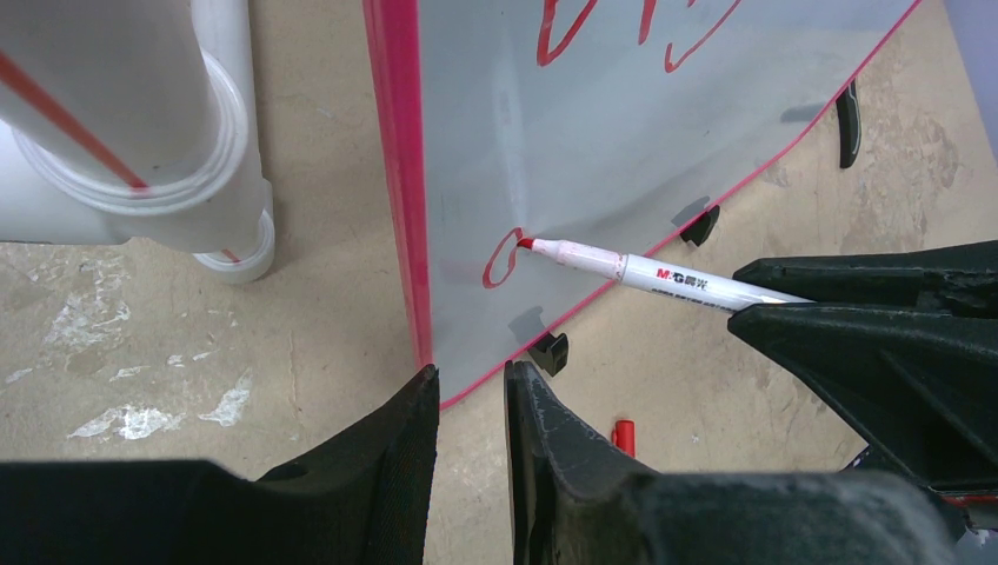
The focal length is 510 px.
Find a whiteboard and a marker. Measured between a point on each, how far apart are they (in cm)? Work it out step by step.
Whiteboard: at (584, 114), depth: about 12.2 cm
Marker: at (643, 273), depth: about 15.4 cm
Offset across the image: about 4.4 cm
Depth offset = 15.4 - 12.2 = 3.2 cm
Total distance = sqrt(offset across the image^2 + depth offset^2) = sqrt(4.4^2 + 3.2^2) = 5.4 cm
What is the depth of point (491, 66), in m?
0.088
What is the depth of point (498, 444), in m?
0.299
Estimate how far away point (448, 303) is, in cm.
15.9
